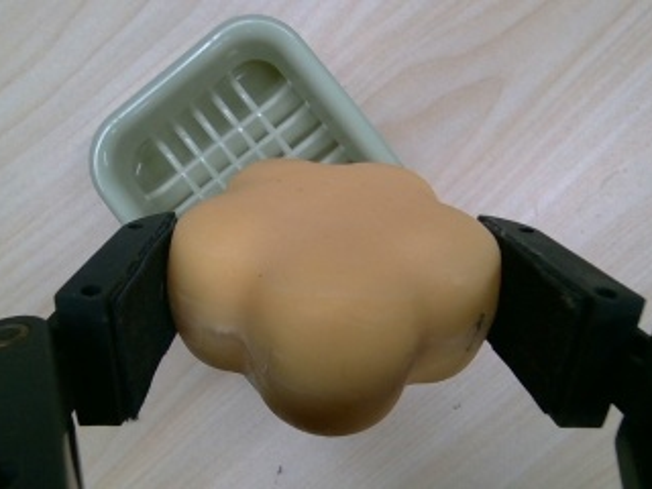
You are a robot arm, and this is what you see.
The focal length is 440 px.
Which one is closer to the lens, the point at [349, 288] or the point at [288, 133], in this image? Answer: the point at [349, 288]
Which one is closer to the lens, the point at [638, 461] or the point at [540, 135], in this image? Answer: the point at [638, 461]
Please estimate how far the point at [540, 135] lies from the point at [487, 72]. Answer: 33 mm
